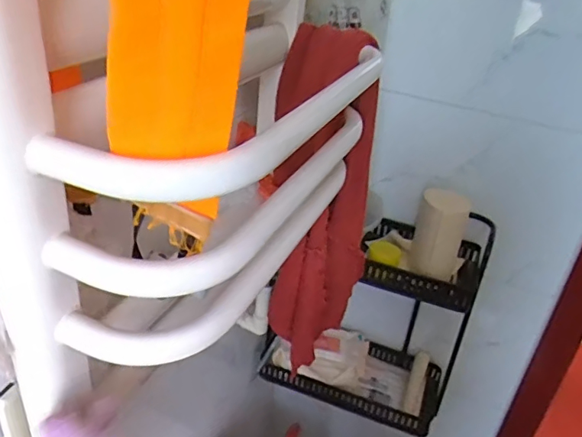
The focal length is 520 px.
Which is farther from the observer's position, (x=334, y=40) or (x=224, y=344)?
(x=224, y=344)

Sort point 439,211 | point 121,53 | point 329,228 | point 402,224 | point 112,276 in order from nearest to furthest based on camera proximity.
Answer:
1. point 121,53
2. point 112,276
3. point 329,228
4. point 439,211
5. point 402,224

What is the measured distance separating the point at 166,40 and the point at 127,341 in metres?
0.210

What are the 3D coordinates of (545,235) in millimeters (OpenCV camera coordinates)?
(456, 31, 928)

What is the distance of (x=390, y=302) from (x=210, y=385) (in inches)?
14.95

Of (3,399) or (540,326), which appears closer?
(3,399)

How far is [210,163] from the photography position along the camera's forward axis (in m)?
0.299

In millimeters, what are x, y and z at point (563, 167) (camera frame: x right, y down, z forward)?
(451, -84, 859)

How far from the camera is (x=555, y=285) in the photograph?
3.038ft

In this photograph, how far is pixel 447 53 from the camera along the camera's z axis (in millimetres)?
902

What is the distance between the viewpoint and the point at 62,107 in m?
0.303

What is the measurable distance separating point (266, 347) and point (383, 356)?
244 millimetres

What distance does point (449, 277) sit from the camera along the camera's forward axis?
834 mm

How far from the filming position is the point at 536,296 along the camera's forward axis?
95.8cm

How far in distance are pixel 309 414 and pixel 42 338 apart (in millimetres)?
1027

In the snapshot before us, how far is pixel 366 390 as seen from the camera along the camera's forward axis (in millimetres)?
1002

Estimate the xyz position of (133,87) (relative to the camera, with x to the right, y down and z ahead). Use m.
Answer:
(-0.073, -0.061, 0.240)

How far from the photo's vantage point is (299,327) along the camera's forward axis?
0.696 metres

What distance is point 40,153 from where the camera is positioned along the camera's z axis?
0.280 meters

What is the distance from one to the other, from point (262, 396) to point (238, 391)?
9.79 inches

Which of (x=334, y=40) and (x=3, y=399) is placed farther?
(x=334, y=40)

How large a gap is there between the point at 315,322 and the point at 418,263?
0.810ft

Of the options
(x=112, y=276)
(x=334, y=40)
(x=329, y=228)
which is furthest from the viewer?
(x=329, y=228)
